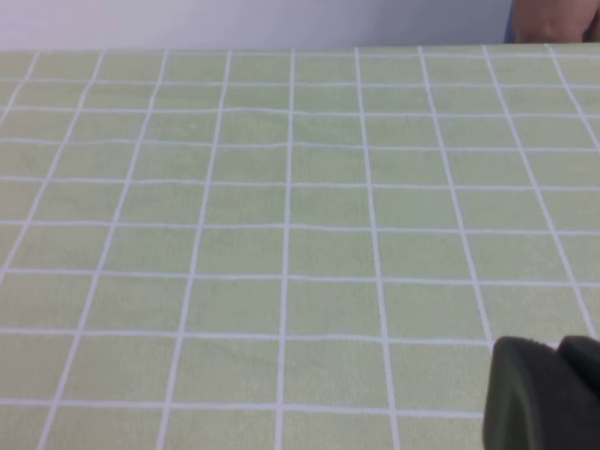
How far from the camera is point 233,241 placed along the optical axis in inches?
18.07

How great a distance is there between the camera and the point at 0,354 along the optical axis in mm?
389

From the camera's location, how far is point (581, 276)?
436 millimetres

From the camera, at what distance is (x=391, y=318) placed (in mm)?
410

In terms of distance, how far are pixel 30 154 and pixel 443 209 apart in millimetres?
304

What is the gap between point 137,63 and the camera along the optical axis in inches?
24.99

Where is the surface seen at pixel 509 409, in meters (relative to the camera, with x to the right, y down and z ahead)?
(0.029, 0.026, 0.101)

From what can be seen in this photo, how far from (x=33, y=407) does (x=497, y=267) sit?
0.276 meters

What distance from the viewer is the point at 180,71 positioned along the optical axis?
623 millimetres

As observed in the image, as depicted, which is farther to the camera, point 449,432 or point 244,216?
point 244,216

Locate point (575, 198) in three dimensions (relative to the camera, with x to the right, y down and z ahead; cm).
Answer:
(18.3, -1.7, 49.0)

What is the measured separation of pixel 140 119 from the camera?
567 mm

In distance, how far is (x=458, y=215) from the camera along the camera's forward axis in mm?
479

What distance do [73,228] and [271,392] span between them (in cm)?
18.7

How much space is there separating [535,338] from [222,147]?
263mm

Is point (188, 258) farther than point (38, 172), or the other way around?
point (38, 172)

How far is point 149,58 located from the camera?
25.27 inches

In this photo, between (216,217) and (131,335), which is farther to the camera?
(216,217)

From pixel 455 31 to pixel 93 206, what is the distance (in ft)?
1.503

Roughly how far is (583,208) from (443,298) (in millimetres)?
131

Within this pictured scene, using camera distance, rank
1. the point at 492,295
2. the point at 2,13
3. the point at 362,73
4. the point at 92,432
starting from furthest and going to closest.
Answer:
the point at 2,13 → the point at 362,73 → the point at 492,295 → the point at 92,432

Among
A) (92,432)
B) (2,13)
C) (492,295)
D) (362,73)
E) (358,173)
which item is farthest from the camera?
(2,13)

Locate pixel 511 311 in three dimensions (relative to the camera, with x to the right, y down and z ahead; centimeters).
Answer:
(12.0, 4.9, 41.4)
